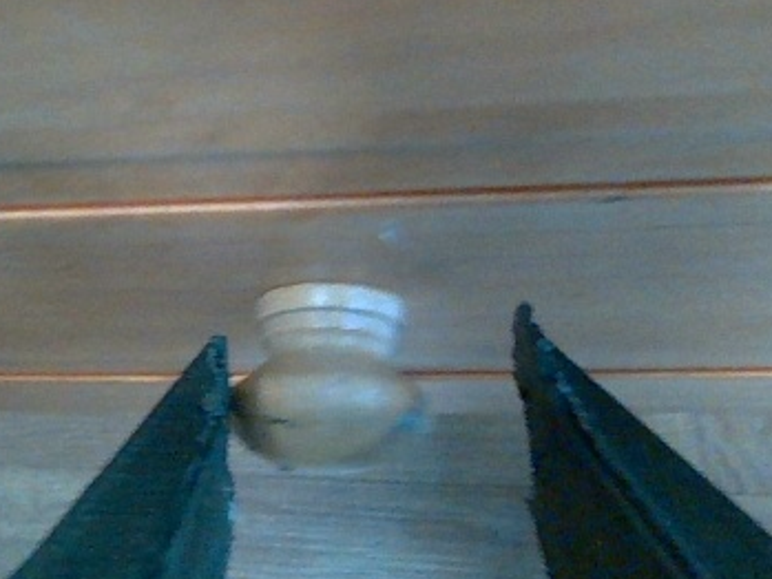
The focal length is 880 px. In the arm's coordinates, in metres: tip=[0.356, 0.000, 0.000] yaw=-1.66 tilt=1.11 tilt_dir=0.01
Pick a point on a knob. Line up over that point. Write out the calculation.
Knob: pixel (326, 381)
Where the gripper would land: (361, 362)
Error right in the image ~ -0.005 m
Error up in the image ~ -0.002 m
Image right, in the arm's axes = (cos(yaw), sin(yaw)) = (cos(-1.66), sin(-1.66)) = (-0.089, -0.996)
Image up, in the arm's axes = (-sin(yaw), cos(yaw)) = (0.996, -0.089)
Move = error right * image right + error up * image up = -0.005 * (-0.089, -0.996) + (-0.002) * (0.996, -0.089) = (-0.002, 0.005) m
Goal = tip + move = (0.356, 0.000) + (-0.002, 0.005) = (0.354, 0.005) m
Distance to move = sqrt((-0.002)**2 + 0.005**2) = 0.005 m
Lined up before moving (within 0.02 m)? 0.005 < 0.02, so yes
